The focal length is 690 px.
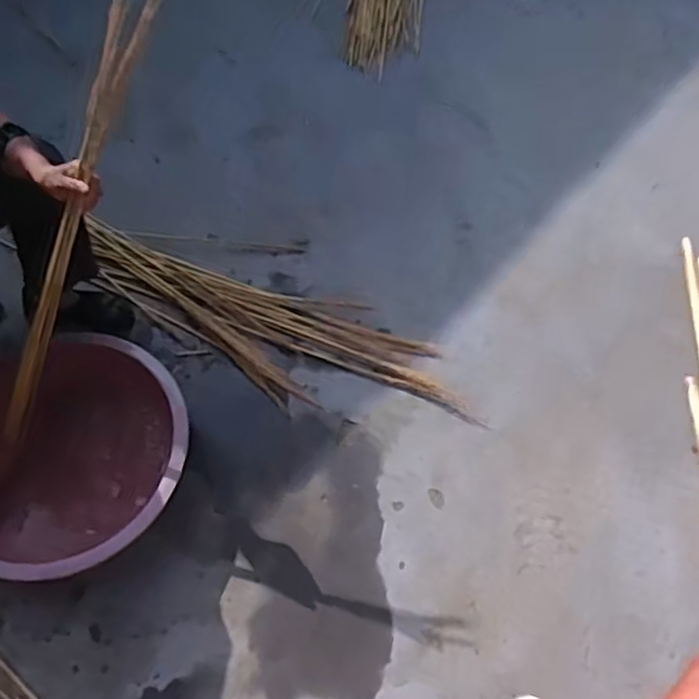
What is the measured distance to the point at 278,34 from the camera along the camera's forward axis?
2121mm

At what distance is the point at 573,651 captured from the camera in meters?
1.199

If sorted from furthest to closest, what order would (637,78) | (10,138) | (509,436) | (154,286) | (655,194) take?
1. (637,78)
2. (655,194)
3. (154,286)
4. (509,436)
5. (10,138)

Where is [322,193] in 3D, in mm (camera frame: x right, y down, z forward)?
(-70, -390, 1765)

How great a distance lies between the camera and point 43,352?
47.82 inches

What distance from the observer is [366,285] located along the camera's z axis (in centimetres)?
161.6

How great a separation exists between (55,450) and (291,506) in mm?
464

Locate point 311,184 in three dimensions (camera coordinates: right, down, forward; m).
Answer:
(-0.099, -0.416, 1.781)

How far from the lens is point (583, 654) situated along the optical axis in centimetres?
119.6

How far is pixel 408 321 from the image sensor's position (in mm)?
1579

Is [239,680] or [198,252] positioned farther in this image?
[198,252]

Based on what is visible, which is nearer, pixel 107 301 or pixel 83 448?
pixel 83 448

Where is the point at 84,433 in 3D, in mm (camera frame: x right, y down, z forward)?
(-505, 160, 1289)

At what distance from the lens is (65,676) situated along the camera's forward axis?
3.822 ft

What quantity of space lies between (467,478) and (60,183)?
898 mm

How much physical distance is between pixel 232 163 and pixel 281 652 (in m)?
1.221

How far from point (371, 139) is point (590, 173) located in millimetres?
560

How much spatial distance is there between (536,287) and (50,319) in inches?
40.87

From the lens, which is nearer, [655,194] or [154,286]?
[154,286]

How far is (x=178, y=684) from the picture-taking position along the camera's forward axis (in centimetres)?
117.9

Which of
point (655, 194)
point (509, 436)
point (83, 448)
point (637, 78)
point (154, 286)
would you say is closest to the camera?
point (83, 448)

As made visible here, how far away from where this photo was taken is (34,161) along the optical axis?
112.4 cm

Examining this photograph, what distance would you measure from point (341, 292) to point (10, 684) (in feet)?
3.327
